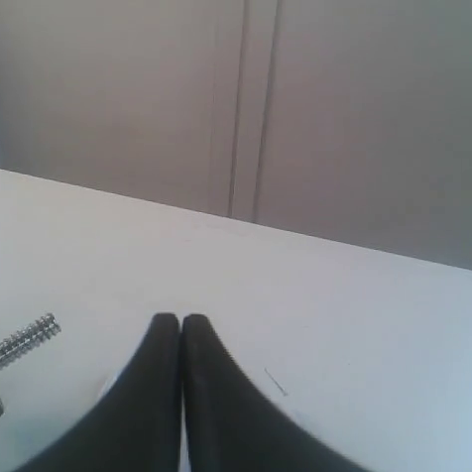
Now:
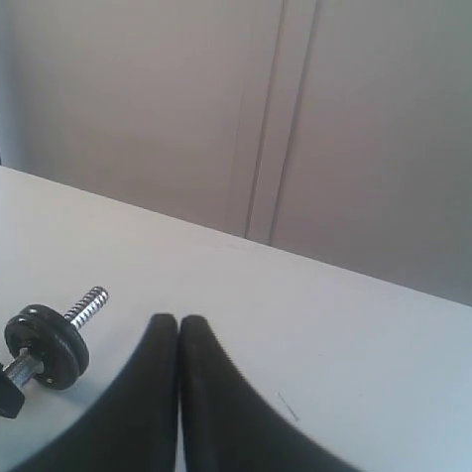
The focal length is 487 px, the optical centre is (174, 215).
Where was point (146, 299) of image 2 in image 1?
[129, 289]
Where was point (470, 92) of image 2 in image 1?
[443, 52]
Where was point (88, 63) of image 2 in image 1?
[55, 50]
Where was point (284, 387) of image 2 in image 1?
[273, 366]
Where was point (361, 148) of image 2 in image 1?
[338, 116]
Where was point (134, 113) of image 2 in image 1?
[106, 98]
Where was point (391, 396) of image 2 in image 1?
[381, 365]
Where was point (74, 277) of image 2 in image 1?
[54, 272]
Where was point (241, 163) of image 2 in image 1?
[219, 141]
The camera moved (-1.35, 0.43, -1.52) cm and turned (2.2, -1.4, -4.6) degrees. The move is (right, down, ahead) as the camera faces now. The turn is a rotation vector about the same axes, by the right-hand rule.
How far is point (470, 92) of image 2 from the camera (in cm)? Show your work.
In image 1: (443, 52)
Lens distortion: small
Without the rotation = (443, 52) rotated by (-2.2, 1.4, 4.6) degrees = (467, 93)
Parallax in x = 467 - 470 = -3 px, too small to triangulate
Estimated depth ≈ 79.2 cm
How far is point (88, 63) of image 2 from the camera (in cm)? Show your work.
In image 1: (55, 50)
Lens distortion: small
Without the rotation = (55, 50) rotated by (-2.2, 1.4, 4.6) degrees = (82, 63)
Parallax in x = 82 - 88 = -6 px, too small to triangulate
Estimated depth ≈ 116.0 cm
